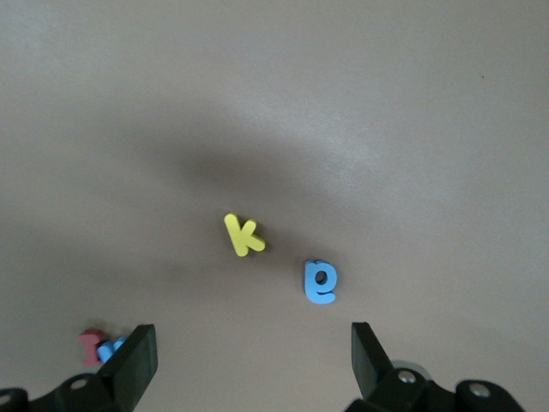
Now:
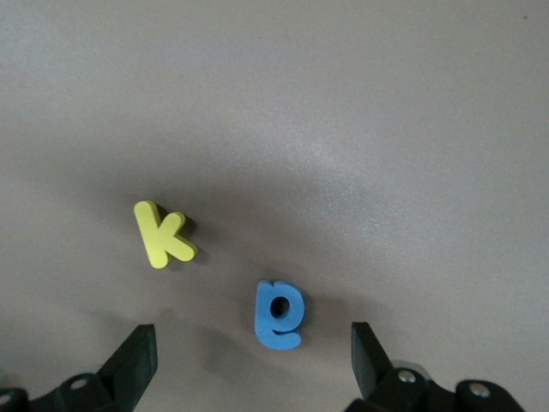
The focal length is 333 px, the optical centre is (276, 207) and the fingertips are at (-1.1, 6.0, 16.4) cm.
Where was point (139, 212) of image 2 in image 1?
[228, 221]
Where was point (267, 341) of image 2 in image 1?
[313, 299]
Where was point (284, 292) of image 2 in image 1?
[323, 268]
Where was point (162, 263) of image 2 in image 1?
[244, 252]
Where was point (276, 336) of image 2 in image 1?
[319, 296]
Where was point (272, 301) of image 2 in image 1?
[316, 274]
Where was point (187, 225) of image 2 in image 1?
[259, 227]
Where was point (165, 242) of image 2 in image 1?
[246, 239]
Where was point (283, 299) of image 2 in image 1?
[323, 272]
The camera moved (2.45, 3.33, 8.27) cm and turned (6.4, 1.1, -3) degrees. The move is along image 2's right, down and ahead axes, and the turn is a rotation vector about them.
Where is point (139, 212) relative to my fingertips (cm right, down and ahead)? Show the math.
In image 1: (228, 221)
Lens distortion: small
Corrected for the turn = (228, 221) rotated by (-6.4, -1.1, 3) degrees = (219, 256)
Shift in x = 219 - 139 = 80 px
Pixels from centre = 219 - 276 = -57 px
Depth = (focal length · move right - pixels from centre · move ahead) / shift = (333 · 2.45 - (-57) · 8.27) / 80 = (815.85 - (-471.39)) / 80 = 1287.24 / 80 = 16.1 cm
Right of the camera = (x - centre x) · depth / focal length = (139 - 276) · 16.1 / 333 = -6.6 cm
Down from the camera = (y - centre y) · depth / focal length = (212 - 207) · 16.1 / 333 = 0.2 cm
From the fingertips = (right, down, depth) - fingertips = (-6.6, 0.2, 16.1) - (-1.1, 6.0, 16.4) = (-5.5, -5.8, -0.3) cm
Is that point where the fingertips would close? no
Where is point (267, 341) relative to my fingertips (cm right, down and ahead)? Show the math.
In image 1: (313, 299)
Lens distortion: small
Corrected for the turn = (313, 299) rotated by (-6.4, -1.1, 3) degrees = (302, 342)
Shift in x = 302 - 267 = 35 px
Pixels from centre = 302 - 276 = 26 px
Depth = (focal length · move right - pixels from centre · move ahead) / shift = (333 · 2.45 - 26 · 8.27) / 35 = (815.85 - 215.02) / 35 = 600.83 / 35 = 17.2 cm
Right of the camera = (x - centre x) · depth / focal length = (267 - 276) · 17.2 / 333 = -0.5 cm
Down from the camera = (y - centre y) · depth / focal length = (341 - 207) · 17.2 / 333 = 6.9 cm
From the fingertips = (right, down, depth) - fingertips = (-0.5, 6.9, 17.2) - (-1.1, 6.0, 16.4) = (0.6, 0.9, 0.8) cm
Is that point where the fingertips would close? maybe
